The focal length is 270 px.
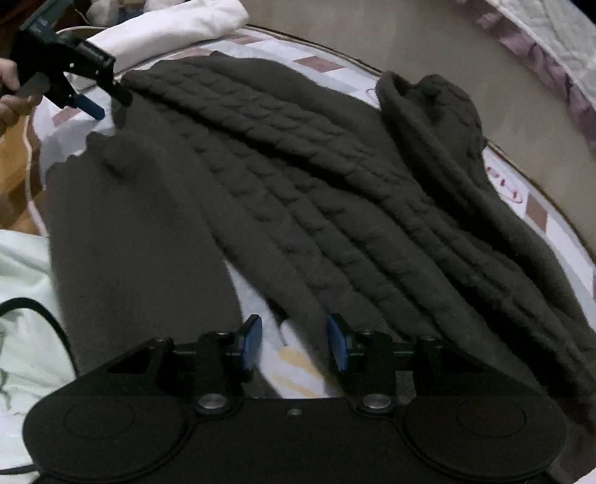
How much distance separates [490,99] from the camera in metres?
0.299

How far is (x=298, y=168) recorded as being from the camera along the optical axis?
19.6 cm

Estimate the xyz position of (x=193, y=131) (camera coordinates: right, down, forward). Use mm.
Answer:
(-85, -106, 210)

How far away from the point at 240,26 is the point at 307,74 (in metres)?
0.304

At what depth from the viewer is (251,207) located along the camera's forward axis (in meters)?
0.178

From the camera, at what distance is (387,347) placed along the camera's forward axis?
0.267ft

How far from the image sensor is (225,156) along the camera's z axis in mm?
196

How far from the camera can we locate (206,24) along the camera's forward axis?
0.412 m

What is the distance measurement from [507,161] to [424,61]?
0.211 metres

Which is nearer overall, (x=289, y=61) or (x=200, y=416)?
(x=200, y=416)

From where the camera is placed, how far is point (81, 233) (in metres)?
0.138

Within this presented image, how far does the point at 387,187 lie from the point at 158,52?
0.539 metres

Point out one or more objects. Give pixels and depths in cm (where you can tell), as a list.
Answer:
- black cable (41,313)
- checked bed cover (536,212)
- white pillow (178,22)
- beige wall (410,45): 33.2 cm
- dark cable-knit sweater (298,178)

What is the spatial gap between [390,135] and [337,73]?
0.264 meters

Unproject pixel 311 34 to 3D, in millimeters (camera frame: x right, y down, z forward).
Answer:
(38, -457, 442)

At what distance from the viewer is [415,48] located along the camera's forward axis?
330 mm

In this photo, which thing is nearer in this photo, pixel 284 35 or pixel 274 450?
pixel 274 450

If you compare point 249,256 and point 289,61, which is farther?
point 289,61
